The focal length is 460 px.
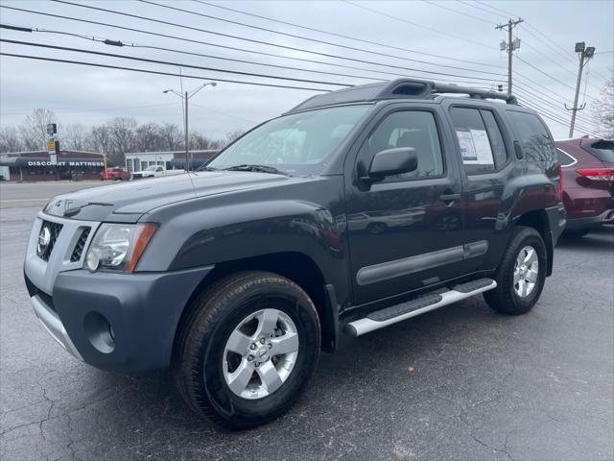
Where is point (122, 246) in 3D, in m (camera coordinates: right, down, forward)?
(-0.88, 0.08, 2.22)

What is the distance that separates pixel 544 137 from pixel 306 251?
3515mm

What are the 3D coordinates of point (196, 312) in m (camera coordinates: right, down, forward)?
(-0.56, 0.41, 2.33)

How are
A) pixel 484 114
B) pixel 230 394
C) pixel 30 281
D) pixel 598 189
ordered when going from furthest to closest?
pixel 598 189 > pixel 484 114 > pixel 30 281 > pixel 230 394

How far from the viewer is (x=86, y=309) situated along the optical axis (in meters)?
2.16

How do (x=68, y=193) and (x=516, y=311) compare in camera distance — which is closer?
(x=68, y=193)

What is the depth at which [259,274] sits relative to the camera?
8.27ft

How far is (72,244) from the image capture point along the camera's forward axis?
2.35 m

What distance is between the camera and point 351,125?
3150mm

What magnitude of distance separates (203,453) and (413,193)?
2.06 m

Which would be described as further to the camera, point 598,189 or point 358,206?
point 598,189

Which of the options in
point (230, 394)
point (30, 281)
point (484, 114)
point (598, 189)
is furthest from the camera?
point (598, 189)

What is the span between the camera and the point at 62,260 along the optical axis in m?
2.34

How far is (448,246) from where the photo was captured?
351 cm

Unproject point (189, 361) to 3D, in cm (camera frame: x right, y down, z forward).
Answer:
(-57, 64, 225)

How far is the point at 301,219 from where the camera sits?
8.52 ft

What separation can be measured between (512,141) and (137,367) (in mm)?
3702

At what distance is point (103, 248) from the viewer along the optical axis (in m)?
2.24

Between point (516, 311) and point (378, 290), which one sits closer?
point (378, 290)

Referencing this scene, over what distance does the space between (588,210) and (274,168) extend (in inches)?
238

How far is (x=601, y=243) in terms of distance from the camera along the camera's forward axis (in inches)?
324

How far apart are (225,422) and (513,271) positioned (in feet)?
9.83

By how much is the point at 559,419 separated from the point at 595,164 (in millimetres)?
5813
